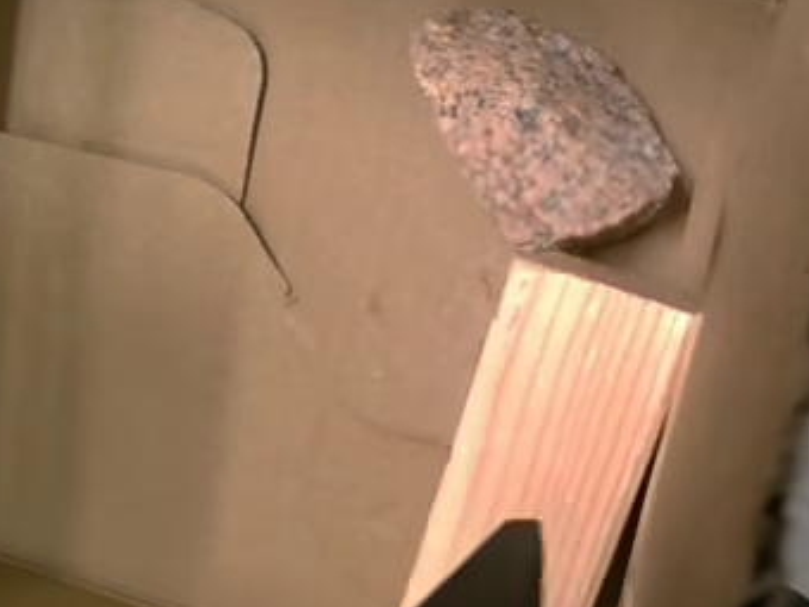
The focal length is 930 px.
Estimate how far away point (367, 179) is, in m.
0.243
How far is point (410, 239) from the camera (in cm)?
24.2
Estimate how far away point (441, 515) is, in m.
0.179
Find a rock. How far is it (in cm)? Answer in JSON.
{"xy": [555, 139], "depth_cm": 20.6}
